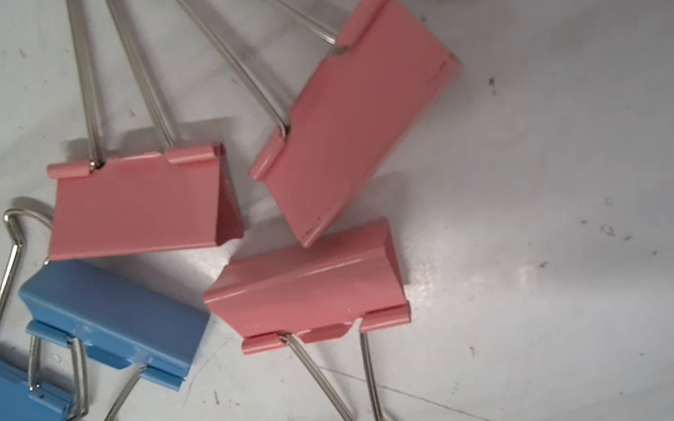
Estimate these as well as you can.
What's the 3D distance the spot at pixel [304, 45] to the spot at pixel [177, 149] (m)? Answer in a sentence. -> The direct distance between the spot at pixel [304, 45] and the spot at pixel [177, 149] works out to 0.040 m.
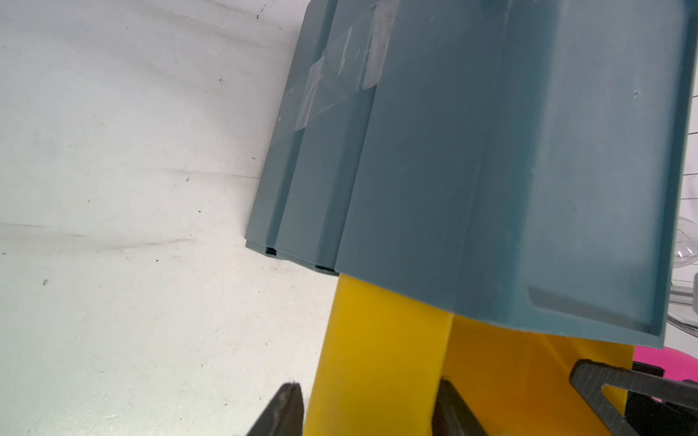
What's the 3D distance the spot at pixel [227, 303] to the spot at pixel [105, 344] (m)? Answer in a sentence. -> The direct distance between the spot at pixel [227, 303] and the spot at pixel [105, 344] works out to 0.078 m.
